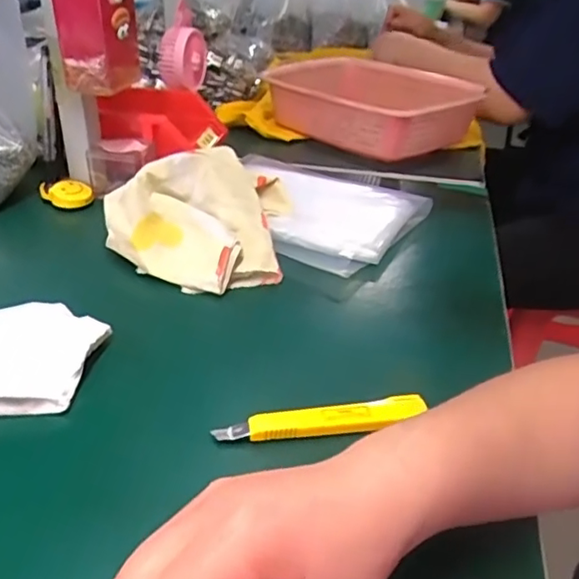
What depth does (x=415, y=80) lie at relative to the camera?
889 mm

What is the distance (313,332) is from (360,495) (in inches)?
11.49

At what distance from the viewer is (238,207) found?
54.2cm

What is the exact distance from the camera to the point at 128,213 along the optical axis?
21.45 inches

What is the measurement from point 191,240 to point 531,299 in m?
0.751

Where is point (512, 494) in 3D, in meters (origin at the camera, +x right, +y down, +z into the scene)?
(0.109, 0.100, 0.290)

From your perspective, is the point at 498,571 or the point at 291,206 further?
the point at 291,206

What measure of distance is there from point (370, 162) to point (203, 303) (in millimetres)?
332

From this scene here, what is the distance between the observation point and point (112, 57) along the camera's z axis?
57.0cm

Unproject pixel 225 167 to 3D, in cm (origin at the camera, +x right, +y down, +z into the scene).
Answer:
(-6.2, -11.9, 57.9)

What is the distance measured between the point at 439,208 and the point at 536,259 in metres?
0.473

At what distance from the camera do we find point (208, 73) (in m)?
0.896

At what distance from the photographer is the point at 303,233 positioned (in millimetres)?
571

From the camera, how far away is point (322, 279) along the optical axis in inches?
20.60

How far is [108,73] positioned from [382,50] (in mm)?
768

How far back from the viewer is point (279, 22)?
4.673 feet

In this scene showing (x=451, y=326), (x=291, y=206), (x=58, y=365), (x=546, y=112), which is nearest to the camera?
(x=58, y=365)

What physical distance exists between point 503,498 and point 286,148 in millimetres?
612

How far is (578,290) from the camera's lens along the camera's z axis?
3.487 ft

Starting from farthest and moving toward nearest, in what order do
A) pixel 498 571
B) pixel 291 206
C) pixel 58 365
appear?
1. pixel 291 206
2. pixel 58 365
3. pixel 498 571

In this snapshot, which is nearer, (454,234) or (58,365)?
(58,365)

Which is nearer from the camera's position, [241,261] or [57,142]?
[241,261]

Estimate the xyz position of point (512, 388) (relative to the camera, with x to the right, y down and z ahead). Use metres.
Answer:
(0.125, 0.055, 0.332)
